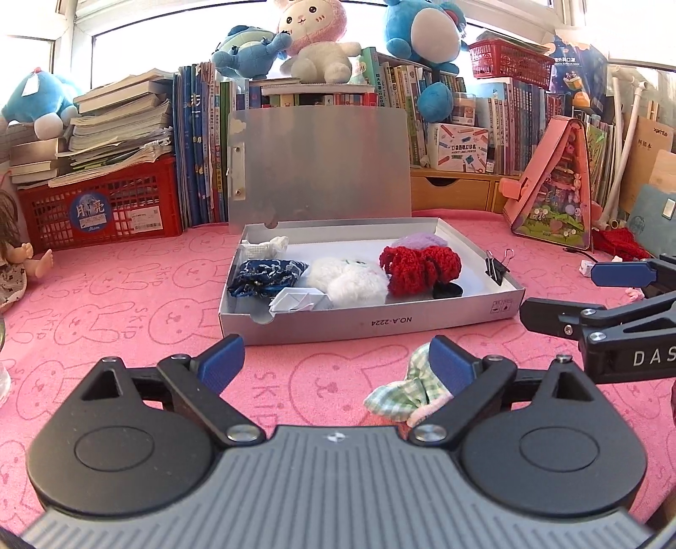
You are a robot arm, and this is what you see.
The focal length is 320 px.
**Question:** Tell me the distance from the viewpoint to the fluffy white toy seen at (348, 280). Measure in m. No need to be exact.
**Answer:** About 0.29 m.

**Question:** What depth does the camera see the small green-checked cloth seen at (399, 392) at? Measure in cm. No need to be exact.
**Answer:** About 18 cm.

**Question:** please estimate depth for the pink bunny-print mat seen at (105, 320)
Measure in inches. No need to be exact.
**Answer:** About 11 in.

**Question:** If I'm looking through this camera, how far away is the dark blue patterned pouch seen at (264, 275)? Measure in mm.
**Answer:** About 284 mm.

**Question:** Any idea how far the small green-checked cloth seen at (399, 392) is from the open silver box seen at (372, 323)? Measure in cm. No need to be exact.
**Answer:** About 9 cm.

